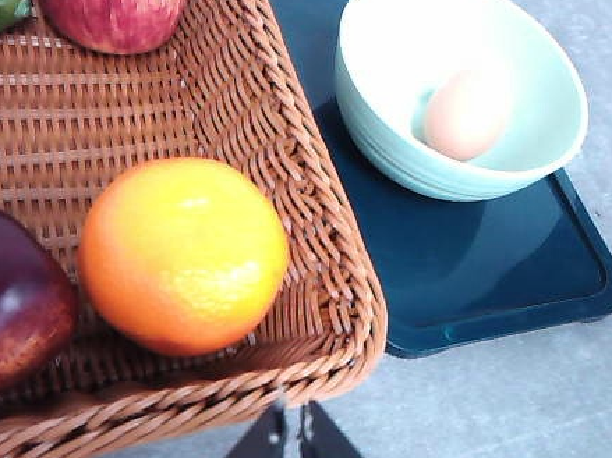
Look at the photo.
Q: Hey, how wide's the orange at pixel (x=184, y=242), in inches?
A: The orange at pixel (x=184, y=242): about 2.9 inches.
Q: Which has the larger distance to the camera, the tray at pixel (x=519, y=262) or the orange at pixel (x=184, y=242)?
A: The tray is deeper.
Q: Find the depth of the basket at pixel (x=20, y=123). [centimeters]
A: About 28.9 centimeters.
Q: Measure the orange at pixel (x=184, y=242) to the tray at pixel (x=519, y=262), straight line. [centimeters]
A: It comes to 21.0 centimeters.
